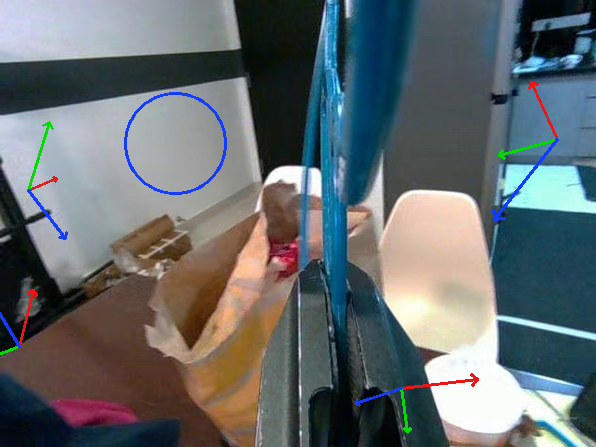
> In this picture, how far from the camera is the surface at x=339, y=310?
The depth is 7.9 cm.
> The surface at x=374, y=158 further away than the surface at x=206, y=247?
No
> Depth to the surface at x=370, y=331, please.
Close to 7.3 cm.
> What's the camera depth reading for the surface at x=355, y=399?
I'd say 6.7 cm.
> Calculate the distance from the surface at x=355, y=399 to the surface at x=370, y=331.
Somewhere around 1.3 cm.
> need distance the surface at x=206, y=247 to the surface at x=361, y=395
The distance is about 34.7 cm.
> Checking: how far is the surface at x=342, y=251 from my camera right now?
I'd estimate 7.9 cm.
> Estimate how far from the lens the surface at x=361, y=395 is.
It's 6.5 cm away.
